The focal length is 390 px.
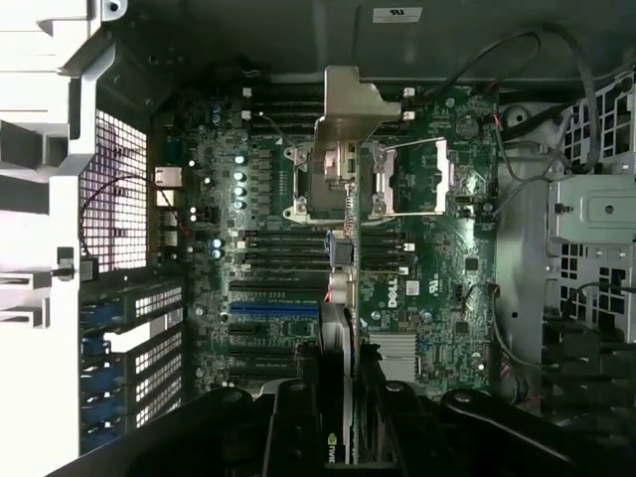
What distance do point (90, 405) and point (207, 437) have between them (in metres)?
0.205

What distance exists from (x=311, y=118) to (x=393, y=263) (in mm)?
152

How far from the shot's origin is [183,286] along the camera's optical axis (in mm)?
363

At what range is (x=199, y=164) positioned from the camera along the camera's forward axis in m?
0.366

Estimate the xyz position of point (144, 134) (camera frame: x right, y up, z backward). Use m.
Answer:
(-0.145, 0.091, -0.327)

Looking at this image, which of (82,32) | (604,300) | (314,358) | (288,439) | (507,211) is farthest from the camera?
(507,211)

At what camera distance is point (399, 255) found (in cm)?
35.6

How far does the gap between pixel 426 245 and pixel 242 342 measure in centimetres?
19.3

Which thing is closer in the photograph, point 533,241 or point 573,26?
point 573,26

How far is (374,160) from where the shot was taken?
35.6 cm

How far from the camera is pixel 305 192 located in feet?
1.182

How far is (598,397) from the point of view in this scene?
0.274m

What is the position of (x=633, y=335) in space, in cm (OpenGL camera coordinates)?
(22.4, -6.5, -27.4)

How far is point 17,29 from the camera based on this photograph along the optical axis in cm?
39.6

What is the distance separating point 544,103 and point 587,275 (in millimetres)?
166

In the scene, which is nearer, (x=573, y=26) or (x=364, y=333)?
(x=573, y=26)

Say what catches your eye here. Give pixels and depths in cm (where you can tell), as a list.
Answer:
- silvery open processor socket (411,179): 35.7 cm
- silvery metal bracket (351,111)
- thin dark gpu (340,327): 14.5 cm

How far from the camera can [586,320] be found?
0.320 meters
